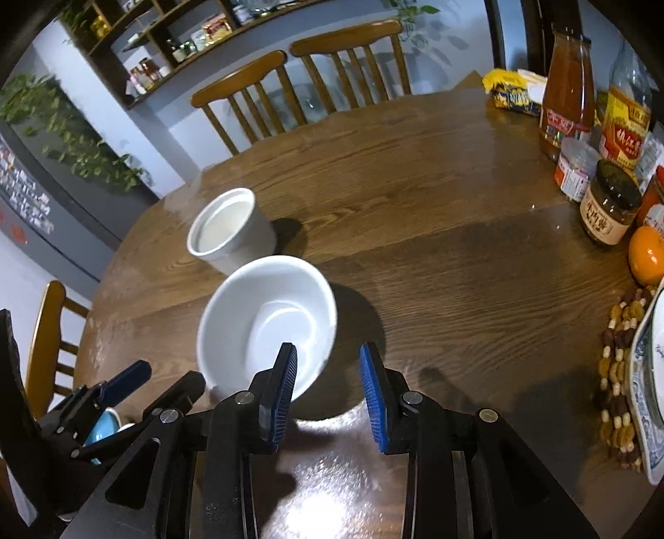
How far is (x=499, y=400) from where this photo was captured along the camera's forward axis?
5.19 inches

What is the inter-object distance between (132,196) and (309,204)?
1.319 meters

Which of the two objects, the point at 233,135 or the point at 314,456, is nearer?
the point at 314,456

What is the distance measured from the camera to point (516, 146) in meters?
0.225

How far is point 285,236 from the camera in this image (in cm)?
26.9

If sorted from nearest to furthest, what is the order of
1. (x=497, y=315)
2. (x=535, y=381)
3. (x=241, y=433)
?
(x=241, y=433)
(x=535, y=381)
(x=497, y=315)

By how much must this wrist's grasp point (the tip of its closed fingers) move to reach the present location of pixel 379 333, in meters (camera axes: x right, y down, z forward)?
(0.036, 0.000, 0.057)

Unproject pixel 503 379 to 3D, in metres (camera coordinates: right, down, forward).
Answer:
(0.119, 0.066, 0.137)

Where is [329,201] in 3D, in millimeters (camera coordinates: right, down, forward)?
(-1, -91, 273)

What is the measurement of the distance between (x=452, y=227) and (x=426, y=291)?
0.070m

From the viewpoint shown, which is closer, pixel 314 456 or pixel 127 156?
pixel 314 456

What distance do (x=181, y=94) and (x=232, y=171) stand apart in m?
0.989

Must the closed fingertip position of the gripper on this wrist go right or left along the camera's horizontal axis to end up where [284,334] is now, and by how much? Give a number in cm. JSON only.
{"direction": "left", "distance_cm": 3.9}

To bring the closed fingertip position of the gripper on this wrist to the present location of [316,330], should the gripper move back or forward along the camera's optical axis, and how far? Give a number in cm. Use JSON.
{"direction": "forward", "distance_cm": 6.9}

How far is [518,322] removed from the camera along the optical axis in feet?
0.493

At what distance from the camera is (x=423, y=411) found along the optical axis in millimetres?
71

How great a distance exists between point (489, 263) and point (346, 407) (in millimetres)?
158

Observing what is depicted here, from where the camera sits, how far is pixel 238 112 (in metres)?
0.832

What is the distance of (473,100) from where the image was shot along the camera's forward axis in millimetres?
298

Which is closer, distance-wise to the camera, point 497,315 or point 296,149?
point 497,315

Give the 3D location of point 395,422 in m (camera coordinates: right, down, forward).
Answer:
(0.021, 0.045, 0.072)

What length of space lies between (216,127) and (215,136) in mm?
301

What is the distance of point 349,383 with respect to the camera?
17.6 cm

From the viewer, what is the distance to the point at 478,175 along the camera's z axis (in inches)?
8.80

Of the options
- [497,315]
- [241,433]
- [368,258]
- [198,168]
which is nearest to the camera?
[241,433]

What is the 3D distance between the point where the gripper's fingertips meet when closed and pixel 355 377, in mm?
59

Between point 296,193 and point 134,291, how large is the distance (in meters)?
0.325
